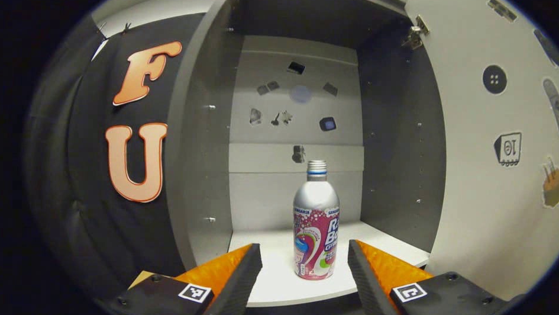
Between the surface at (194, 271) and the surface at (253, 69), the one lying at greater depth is the surface at (253, 69).
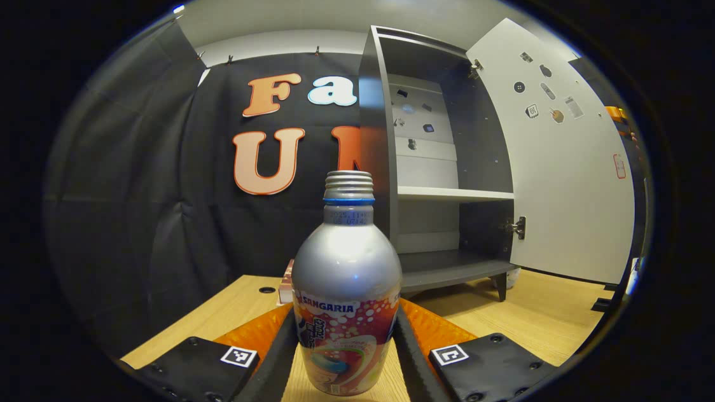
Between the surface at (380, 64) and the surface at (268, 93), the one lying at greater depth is the surface at (268, 93).
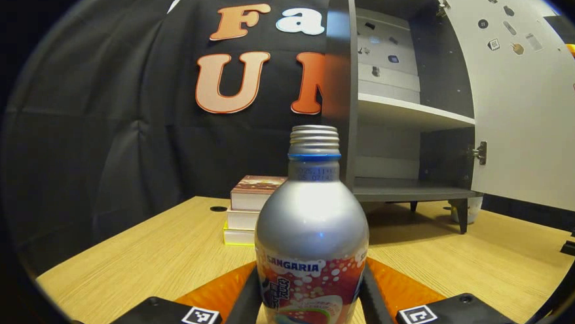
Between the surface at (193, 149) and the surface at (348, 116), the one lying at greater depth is the surface at (193, 149).
